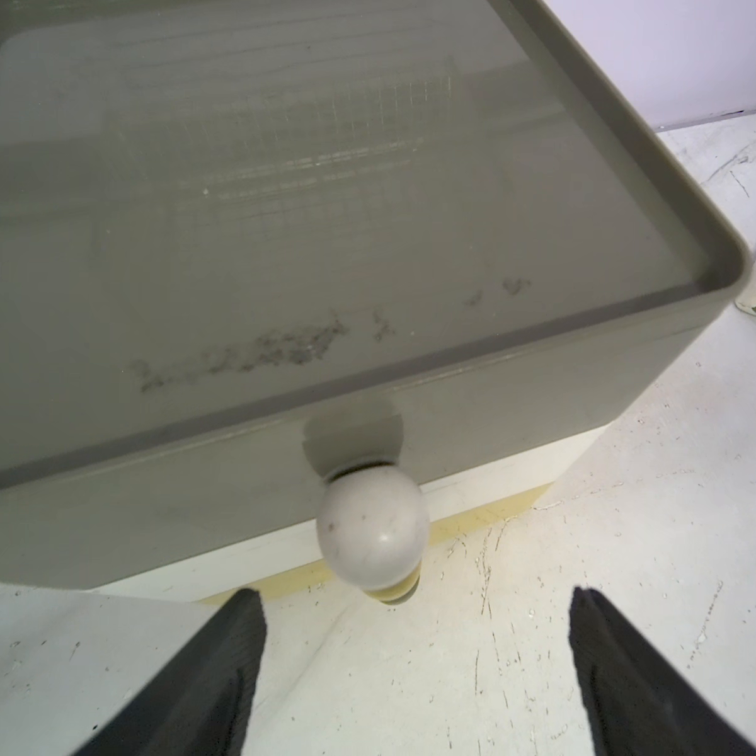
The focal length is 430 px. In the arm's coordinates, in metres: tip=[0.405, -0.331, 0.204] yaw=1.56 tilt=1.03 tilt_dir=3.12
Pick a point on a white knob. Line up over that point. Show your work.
White knob: pixel (374, 533)
Going straight down, the gripper lands at: (415, 639)
Gap right in the image ~ -0.011 m
Gap up in the image ~ 0.015 m
Image right, in the arm's axes = (cos(yaw), sin(yaw)) = (cos(1.56), sin(1.56)) = (0.011, 1.000)
Image up, in the arm's axes = (-sin(yaw), cos(yaw)) = (-1.000, 0.011)
Move = gap right * image right + gap up * image up = -0.011 * (0.011, 1.000) + 0.015 * (-1.000, 0.011) = (-0.015, -0.011) m
New position = tip + move = (0.405, -0.331) + (-0.015, -0.011) = (0.390, -0.342) m
Distance to move = sqrt((-0.015)**2 + (-0.011)**2) = 0.019 m
Lined up before moving (within 0.02 m)? 0.019 < 0.02, so yes
